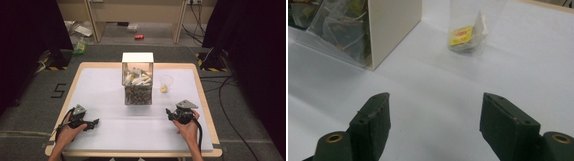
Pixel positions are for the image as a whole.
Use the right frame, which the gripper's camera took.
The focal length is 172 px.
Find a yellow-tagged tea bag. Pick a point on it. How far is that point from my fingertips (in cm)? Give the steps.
Where the fingertips would meet: at (433, 102), depth ≈ 11.2 cm
Yellow-tagged tea bag: at (467, 35), depth ≈ 19.1 cm
Forward = object depth − fingertip depth = 19.1 − 11.2 = 7.9 cm
Right of the fingertips ≈ 4.5 cm
Down from the fingertips ≈ -7.0 cm
Straight-line distance = √(forward² + right² + down²) = √(7.9² + 4.5² + (-7.0)²) = 11.5 cm
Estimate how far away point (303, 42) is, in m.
0.191
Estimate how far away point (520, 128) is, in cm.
6.6
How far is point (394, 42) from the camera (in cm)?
21.0
